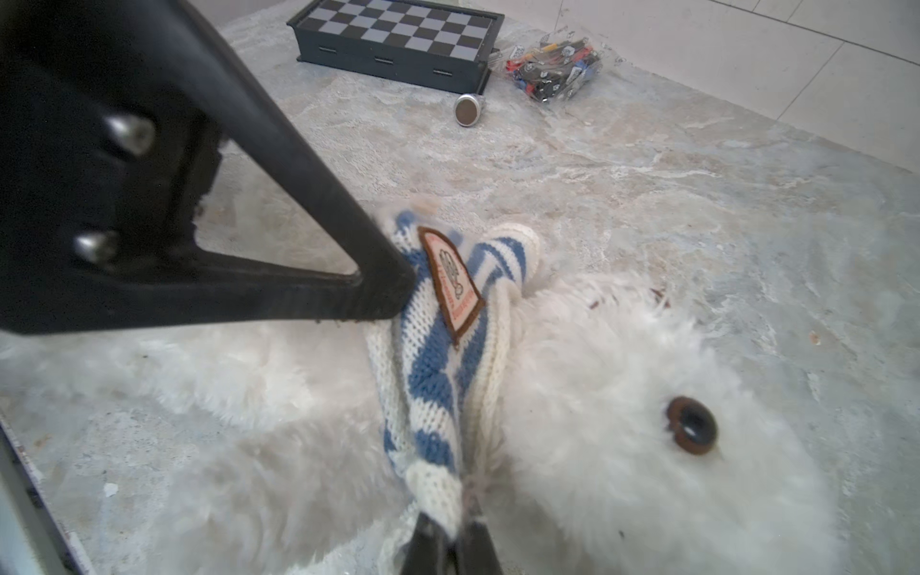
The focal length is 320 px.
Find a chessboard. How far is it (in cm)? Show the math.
Location: (417, 42)
Edge pixels: (289, 21), (488, 55)
Apparent size = √((488 - 289)² + (55 - 21)²) = 202 px
True size ≈ 24.6 cm
Distance from the camera = focal length × true size / apparent size = 320 × 24.6 / 202 = 39.0 cm
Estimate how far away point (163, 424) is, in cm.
20.4
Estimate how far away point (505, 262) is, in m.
0.167
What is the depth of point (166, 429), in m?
0.202
